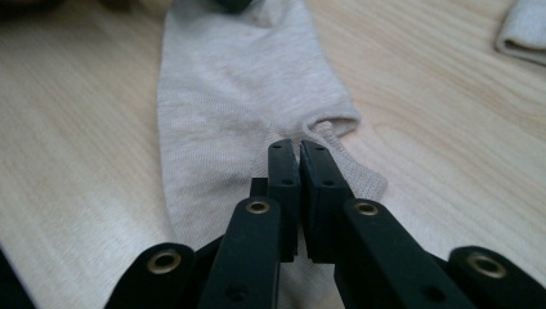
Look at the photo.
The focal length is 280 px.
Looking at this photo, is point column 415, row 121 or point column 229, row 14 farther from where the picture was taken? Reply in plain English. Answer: Of point column 415, row 121 and point column 229, row 14, the more distant from the viewpoint is point column 229, row 14.
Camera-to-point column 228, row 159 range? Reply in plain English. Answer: Point column 228, row 159 has a depth from the camera of 4.0 in.
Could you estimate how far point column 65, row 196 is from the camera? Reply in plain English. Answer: From where the picture was taken, point column 65, row 196 is about 4.4 in away.
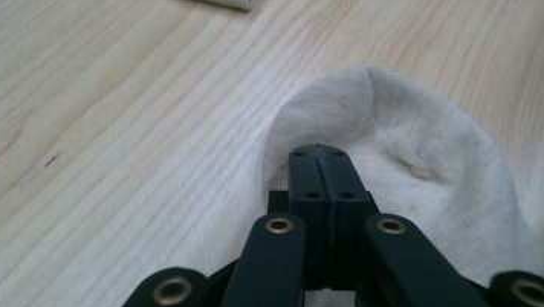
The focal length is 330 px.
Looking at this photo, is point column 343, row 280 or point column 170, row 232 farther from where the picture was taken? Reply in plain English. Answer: Of point column 343, row 280 and point column 170, row 232, the more distant from the viewpoint is point column 170, row 232.
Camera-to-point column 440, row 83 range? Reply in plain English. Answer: Point column 440, row 83 has a depth from the camera of 5.3 in.
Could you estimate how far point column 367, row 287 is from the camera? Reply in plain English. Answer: From where the picture was taken, point column 367, row 287 is about 2.7 in away.
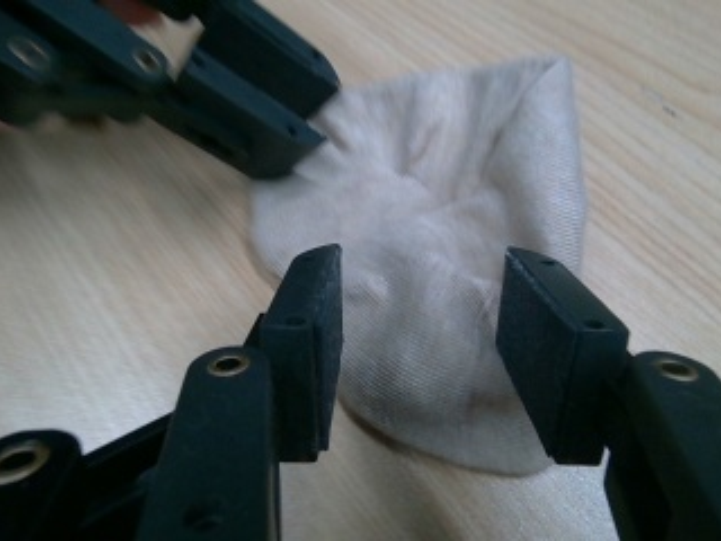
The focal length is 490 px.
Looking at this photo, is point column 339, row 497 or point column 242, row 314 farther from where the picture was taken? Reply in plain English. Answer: Of point column 339, row 497 and point column 242, row 314, the more distant from the viewpoint is point column 242, row 314.
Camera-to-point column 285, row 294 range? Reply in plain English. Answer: Point column 285, row 294 has a depth from the camera of 3.1 in.
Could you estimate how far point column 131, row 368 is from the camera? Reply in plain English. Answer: From where the picture was taken, point column 131, row 368 is about 4.8 in away.
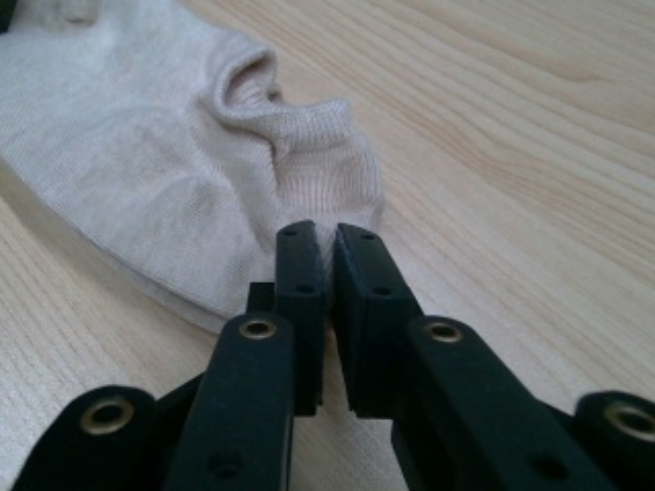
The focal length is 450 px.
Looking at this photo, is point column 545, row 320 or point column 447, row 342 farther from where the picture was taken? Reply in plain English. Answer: Of point column 545, row 320 and point column 447, row 342, the more distant from the viewpoint is point column 545, row 320.
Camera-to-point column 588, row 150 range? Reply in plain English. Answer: Point column 588, row 150 has a depth from the camera of 6.3 in.
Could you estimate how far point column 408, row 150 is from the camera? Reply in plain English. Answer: From where the picture was taken, point column 408, row 150 is about 6.0 in away.
